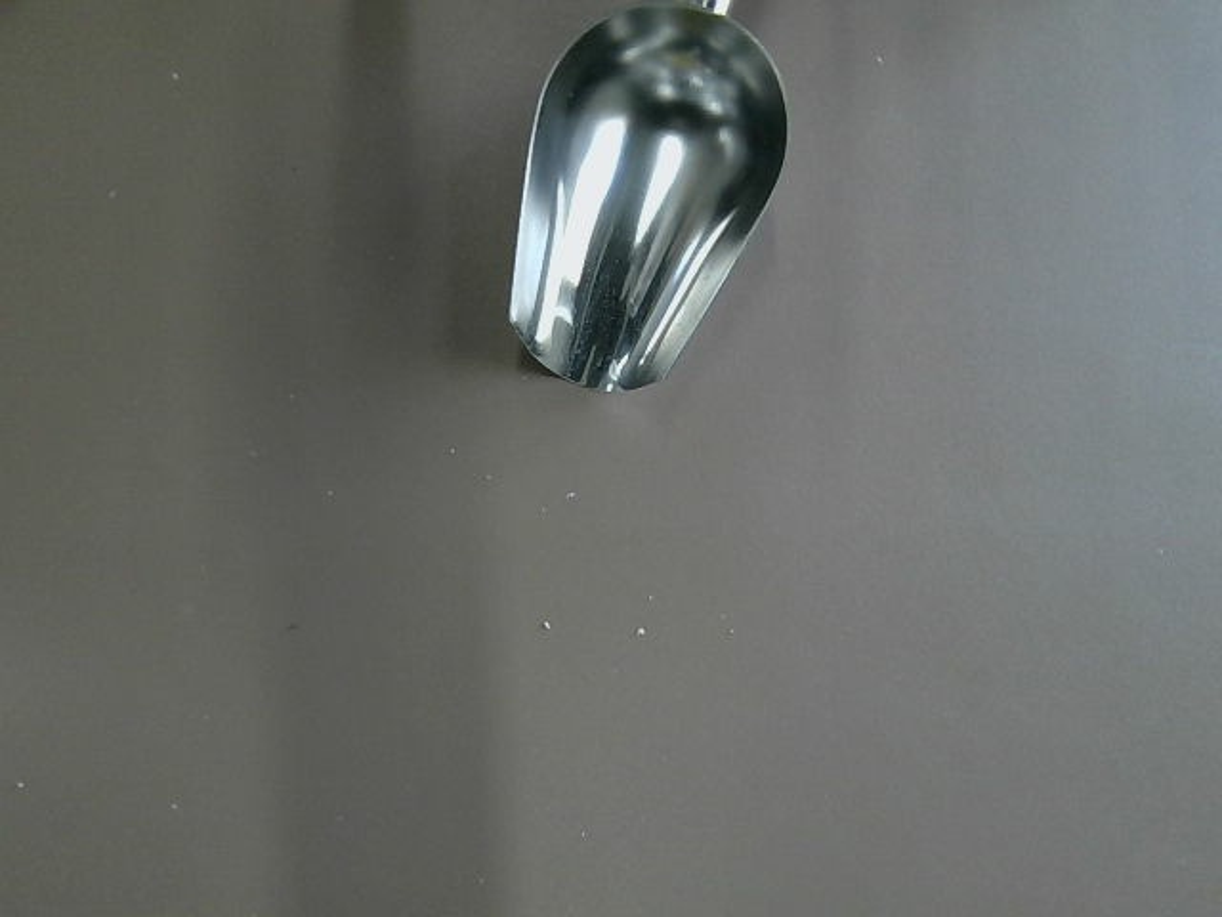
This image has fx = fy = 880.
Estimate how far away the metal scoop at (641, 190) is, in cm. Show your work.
Real span ≈ 9.1 cm
Edges: (528, 171), (760, 211)
Apparent span = √((760 - 528)² + (211 - 171)²) = 235 px
Distance = focal length · real span / apparent span = 880 · 9.1 / 235 = 34.1 cm
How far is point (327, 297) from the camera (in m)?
0.37
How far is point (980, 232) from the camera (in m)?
0.37
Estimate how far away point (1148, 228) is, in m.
0.38
